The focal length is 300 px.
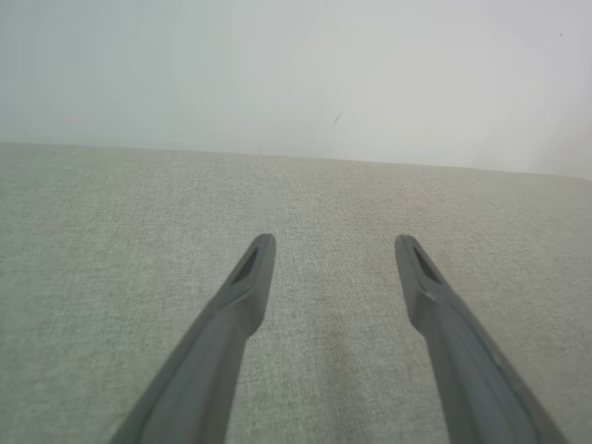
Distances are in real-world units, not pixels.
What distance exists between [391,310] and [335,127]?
411 millimetres

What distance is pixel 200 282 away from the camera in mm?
160

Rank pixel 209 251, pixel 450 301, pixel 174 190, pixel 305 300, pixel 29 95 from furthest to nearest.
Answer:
pixel 29 95, pixel 174 190, pixel 209 251, pixel 305 300, pixel 450 301

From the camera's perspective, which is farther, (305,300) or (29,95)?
(29,95)

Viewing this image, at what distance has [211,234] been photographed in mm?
193

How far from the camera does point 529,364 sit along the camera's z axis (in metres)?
0.141

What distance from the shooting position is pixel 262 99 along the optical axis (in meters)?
0.465

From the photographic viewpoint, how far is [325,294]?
0.163 meters

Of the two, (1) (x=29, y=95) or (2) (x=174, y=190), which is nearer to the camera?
(2) (x=174, y=190)

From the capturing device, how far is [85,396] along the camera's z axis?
0.111 m

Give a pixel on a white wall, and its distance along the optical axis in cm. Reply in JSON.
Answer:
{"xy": [324, 73], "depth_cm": 45.9}

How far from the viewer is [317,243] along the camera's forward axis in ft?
0.651

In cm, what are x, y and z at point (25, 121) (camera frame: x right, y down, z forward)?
(-36.0, -13.4, 41.9)

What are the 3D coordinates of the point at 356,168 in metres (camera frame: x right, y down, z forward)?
(0.070, -0.062, 0.340)

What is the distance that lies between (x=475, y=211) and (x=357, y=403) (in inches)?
9.04

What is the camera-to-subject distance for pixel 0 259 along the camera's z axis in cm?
15.8

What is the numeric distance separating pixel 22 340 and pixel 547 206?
43.8cm

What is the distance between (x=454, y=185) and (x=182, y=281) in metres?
0.299
